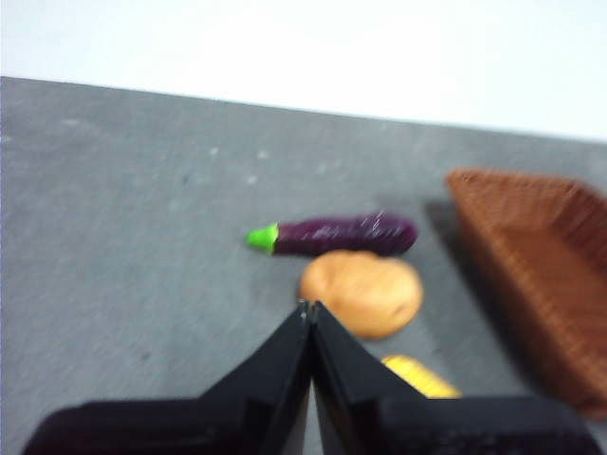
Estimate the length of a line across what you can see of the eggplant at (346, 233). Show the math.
Physical size: about 16.4 cm
Edge pixels: (248, 233), (415, 233)
Apparent size = 415 - 248 = 167 px
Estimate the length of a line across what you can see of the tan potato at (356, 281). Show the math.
Physical size: about 8.3 cm
Edge pixels: (319, 256), (411, 319)
Apparent size = sqrt((411 - 319)^2 + (319 - 256)^2) = 112 px
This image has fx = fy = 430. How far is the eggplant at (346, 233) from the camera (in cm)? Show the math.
Distance = focal length * physical size / apparent size = 430 * 16.4 / 167 = 42.2 cm
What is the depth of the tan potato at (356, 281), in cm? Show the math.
Distance = focal length * physical size / apparent size = 430 * 8.3 / 112 = 31.9 cm
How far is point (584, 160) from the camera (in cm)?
77.4
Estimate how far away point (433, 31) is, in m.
0.704
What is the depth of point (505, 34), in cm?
72.4
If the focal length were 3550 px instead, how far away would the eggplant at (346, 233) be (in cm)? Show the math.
Distance = focal length * physical size / apparent size = 3550 * 16.4 / 167 = 348.6 cm
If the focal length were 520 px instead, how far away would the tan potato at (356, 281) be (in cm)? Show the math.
Distance = focal length * physical size / apparent size = 520 * 8.3 / 112 = 38.5 cm
